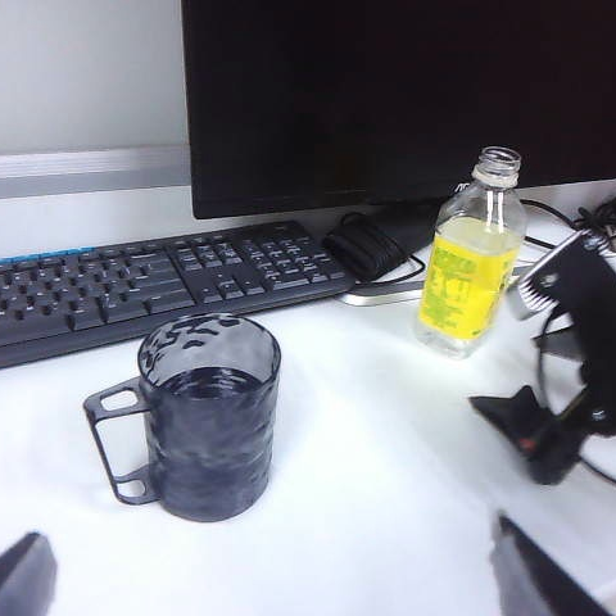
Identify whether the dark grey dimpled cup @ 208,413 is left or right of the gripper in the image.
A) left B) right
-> A) left
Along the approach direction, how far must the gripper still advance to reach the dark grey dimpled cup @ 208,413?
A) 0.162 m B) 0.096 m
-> A) 0.162 m
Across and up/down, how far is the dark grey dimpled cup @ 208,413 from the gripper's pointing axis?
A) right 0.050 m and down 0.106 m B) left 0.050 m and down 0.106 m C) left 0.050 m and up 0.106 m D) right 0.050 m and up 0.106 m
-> B) left 0.050 m and down 0.106 m
